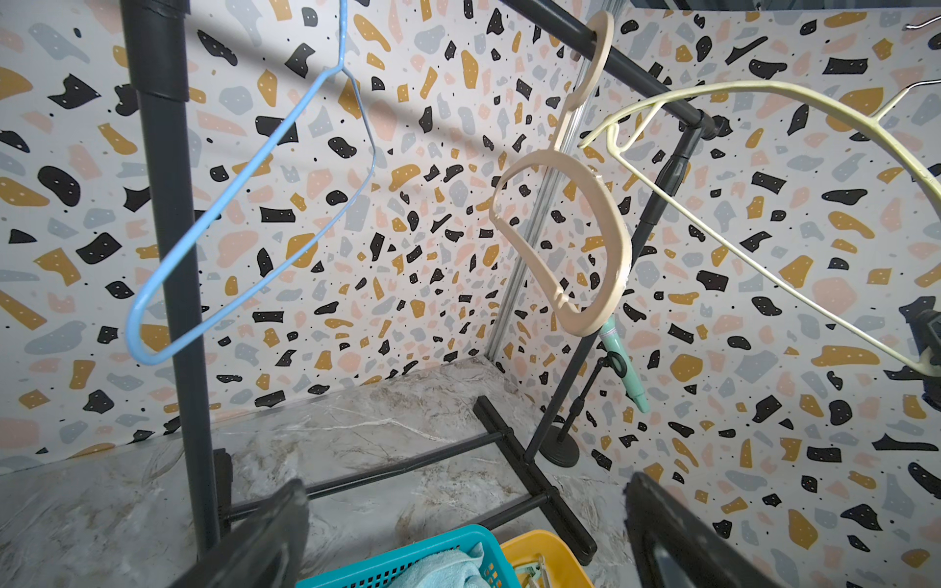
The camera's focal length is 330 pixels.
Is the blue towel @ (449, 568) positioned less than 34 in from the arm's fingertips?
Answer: yes
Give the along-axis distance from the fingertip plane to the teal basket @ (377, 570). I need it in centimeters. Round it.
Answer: about 17 cm
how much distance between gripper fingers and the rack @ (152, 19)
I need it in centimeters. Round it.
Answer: about 27 cm
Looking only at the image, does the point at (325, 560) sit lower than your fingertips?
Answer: yes
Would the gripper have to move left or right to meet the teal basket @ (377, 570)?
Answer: left
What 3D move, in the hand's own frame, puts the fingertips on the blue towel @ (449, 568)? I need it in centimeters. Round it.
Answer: left 2 cm; down 39 cm; forward 18 cm
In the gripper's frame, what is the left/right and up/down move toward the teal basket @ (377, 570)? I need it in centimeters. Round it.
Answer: left 11 cm; down 38 cm
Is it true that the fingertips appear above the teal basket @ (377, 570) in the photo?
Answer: yes
